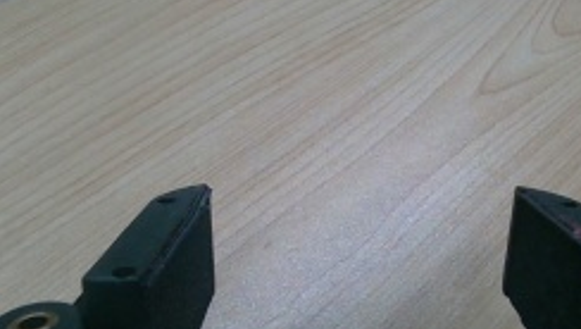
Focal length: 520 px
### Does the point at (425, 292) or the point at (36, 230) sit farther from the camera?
point at (36, 230)

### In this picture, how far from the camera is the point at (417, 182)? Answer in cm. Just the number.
14.8

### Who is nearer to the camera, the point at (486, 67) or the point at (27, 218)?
point at (27, 218)

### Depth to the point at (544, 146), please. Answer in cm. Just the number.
15.3

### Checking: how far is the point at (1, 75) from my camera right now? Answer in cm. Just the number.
19.5

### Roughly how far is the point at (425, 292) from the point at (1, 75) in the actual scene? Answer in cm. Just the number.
16.8

